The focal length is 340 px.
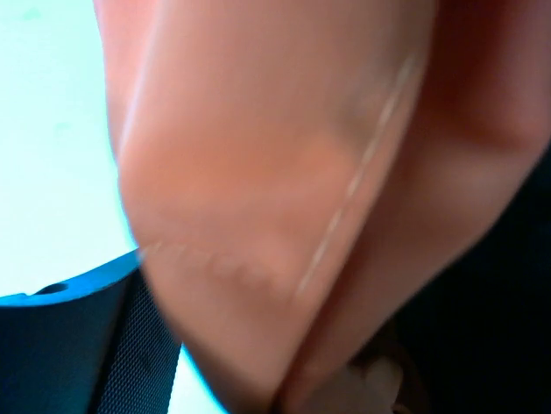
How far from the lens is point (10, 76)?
23.2 centimetres

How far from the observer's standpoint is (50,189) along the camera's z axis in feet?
0.937

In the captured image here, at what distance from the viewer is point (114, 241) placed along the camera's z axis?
0.337 meters

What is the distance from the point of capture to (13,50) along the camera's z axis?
22.4cm

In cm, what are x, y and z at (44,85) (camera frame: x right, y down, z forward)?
(-16.3, -8.5, 24.1)

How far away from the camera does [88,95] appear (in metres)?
0.253

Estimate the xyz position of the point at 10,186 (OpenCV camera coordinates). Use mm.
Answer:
(-213, -17, 275)

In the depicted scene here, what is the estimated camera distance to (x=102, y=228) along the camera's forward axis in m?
0.324

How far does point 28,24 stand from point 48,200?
137 mm

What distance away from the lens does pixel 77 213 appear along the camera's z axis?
30.7 centimetres

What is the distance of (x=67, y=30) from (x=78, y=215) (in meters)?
0.154

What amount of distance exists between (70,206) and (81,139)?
6.7 centimetres

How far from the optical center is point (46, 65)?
235mm

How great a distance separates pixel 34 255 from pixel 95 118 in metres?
0.154

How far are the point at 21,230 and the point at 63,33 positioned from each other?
175 millimetres

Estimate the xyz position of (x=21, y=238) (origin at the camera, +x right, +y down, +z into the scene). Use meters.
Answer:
(-0.227, 0.028, 0.306)

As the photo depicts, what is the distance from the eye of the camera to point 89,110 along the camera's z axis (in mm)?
259
